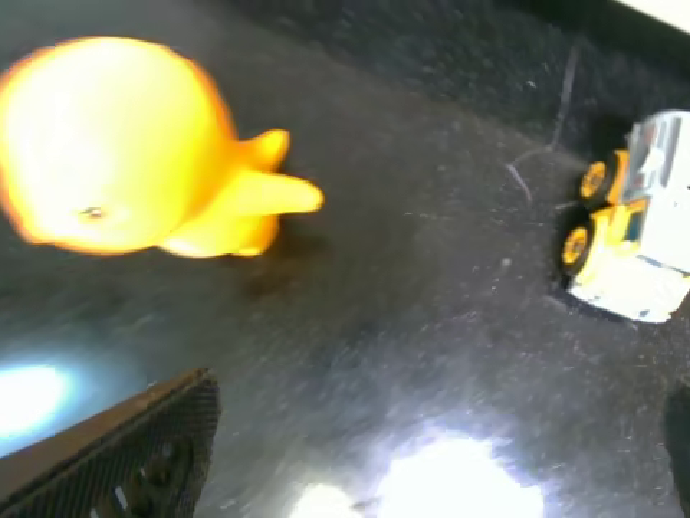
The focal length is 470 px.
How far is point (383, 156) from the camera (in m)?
0.287
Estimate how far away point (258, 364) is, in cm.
25.5
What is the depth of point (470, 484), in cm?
25.6
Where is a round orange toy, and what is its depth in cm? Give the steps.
Pixel: (127, 174)
Edge pixels: (146, 246), (152, 43)
Size in the image = √((152 - 146)² + (246 - 43)²) = 203 px
Actual size ≈ 6.4 cm
Depth = focal length · actual size / size in the image = 470 · 6.4 / 203 = 14.8 cm
